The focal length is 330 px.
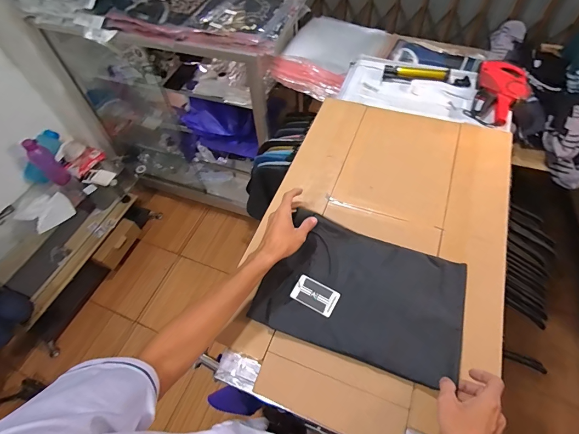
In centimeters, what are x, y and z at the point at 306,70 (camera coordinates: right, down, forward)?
(6.0, -51.1, 114.7)

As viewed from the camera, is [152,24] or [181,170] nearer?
[152,24]

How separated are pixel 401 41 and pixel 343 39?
9.04 inches

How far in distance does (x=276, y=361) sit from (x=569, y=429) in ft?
4.69

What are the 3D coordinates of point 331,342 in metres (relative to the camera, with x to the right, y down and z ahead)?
(0.076, 0.226, 0.594)

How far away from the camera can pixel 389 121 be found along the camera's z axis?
917 millimetres

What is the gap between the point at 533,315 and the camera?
89.0 cm

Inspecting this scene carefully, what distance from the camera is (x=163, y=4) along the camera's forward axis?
1.10m

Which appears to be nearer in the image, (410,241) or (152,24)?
(410,241)

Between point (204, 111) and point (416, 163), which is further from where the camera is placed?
point (204, 111)

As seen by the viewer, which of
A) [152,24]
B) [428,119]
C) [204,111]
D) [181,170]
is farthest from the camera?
[181,170]

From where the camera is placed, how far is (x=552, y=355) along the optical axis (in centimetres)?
139.0

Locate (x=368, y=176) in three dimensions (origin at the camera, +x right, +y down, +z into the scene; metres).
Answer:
(0.193, -0.100, 0.808)

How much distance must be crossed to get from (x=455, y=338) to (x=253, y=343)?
354 mm

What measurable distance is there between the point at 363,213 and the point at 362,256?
11.4 cm

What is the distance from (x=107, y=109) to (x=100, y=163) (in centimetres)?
32.9

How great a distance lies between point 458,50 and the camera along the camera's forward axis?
1264mm

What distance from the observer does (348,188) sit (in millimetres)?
789

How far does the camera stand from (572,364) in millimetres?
1372

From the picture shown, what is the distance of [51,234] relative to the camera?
5.396 feet

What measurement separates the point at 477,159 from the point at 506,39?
64.4cm

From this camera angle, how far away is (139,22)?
108.7 centimetres

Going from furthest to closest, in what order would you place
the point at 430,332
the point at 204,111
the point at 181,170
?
the point at 181,170
the point at 204,111
the point at 430,332
